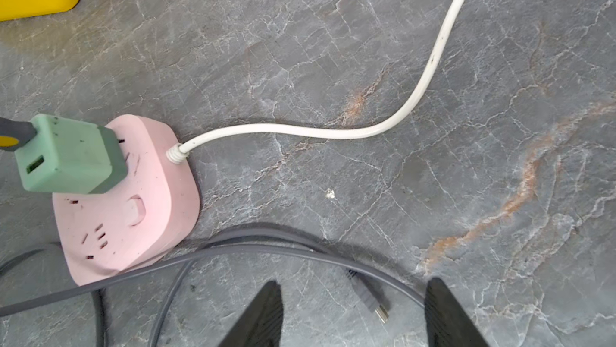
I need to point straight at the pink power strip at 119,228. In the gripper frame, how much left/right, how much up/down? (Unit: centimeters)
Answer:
15.6 to the left, 5.3 down
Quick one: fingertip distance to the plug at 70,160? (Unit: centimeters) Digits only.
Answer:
18.4
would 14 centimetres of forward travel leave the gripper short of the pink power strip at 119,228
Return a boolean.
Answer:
False
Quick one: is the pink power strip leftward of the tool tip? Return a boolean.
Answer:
True
